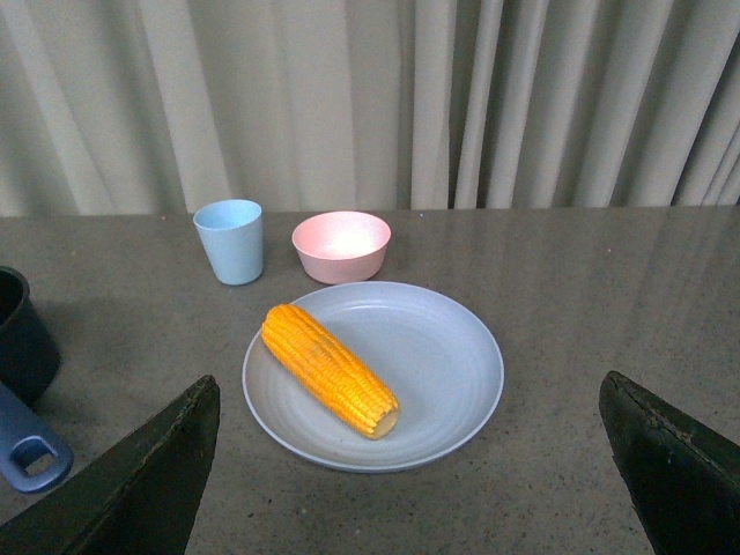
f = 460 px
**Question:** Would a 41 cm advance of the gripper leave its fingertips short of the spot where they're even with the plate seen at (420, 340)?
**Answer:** Nope

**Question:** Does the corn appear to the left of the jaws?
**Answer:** Yep

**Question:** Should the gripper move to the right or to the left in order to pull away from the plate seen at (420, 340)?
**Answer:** Left

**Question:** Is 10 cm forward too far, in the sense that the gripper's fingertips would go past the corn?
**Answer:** Nope

